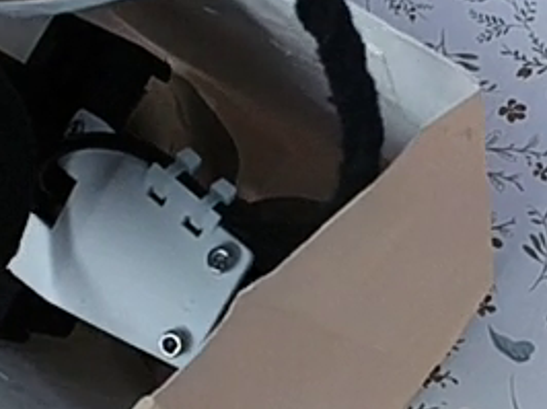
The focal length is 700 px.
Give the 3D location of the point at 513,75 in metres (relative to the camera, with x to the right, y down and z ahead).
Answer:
(0.153, -0.087, 0.433)

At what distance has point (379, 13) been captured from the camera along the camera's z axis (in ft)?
1.553

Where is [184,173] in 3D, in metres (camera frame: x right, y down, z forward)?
(-0.024, -0.008, 0.186)

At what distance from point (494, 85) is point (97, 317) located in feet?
1.083

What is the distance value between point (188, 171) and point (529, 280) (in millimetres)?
258

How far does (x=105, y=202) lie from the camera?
7.29 inches

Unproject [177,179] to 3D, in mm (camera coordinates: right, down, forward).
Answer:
(-25, -7, 183)

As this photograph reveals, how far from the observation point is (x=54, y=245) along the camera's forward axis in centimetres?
19.0

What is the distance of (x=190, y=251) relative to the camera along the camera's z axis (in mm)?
179

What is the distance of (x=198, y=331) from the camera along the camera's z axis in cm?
17.7

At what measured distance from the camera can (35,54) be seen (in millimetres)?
187

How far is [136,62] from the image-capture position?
206 millimetres

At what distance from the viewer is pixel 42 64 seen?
18.9 centimetres

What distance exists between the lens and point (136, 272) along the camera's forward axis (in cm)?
18.1
